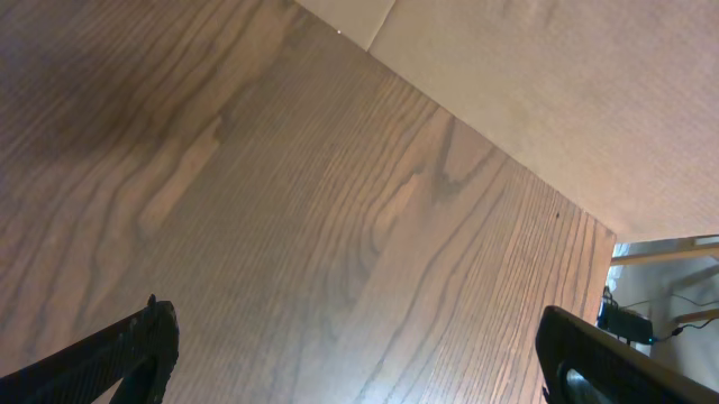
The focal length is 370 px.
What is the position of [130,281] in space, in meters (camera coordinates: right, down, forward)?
(-0.176, 0.063, 0.283)

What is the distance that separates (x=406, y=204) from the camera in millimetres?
375

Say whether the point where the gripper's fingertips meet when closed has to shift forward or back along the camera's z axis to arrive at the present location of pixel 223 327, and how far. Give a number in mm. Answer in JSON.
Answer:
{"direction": "forward", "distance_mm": 202}

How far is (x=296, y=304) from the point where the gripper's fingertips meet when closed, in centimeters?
23.7

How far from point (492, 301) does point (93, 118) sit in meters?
0.410

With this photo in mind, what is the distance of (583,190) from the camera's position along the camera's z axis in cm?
42.0

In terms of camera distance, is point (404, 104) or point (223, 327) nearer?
point (223, 327)

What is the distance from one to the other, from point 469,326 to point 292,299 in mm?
181

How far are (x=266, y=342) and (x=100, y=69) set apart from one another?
274 mm

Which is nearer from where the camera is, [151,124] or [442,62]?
[151,124]

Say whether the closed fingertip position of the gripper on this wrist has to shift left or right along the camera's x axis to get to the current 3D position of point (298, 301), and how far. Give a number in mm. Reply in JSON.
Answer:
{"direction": "left", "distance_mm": 51}

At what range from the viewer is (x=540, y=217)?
0.429m

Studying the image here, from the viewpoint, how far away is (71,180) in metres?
0.285

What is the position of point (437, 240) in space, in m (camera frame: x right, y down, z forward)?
(0.084, 0.042, 0.378)

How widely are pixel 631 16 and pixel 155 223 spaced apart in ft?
1.267

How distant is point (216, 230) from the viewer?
0.312m

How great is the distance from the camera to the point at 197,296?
11.64 inches

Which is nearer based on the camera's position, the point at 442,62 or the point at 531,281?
the point at 442,62

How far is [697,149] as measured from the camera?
1.001ft

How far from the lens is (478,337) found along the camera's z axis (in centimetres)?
36.8

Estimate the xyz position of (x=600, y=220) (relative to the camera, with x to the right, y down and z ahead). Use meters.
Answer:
(0.305, 0.025, 0.452)

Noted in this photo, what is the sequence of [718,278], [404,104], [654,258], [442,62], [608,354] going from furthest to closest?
[718,278] → [654,258] → [404,104] → [442,62] → [608,354]

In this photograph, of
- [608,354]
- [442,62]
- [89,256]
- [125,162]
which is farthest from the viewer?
[442,62]

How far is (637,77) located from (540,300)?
0.240m

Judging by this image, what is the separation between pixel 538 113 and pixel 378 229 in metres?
0.195

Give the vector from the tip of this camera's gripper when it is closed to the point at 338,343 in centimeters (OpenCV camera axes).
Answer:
(-1.5, 9.3, 22.8)

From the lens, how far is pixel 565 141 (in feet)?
1.214
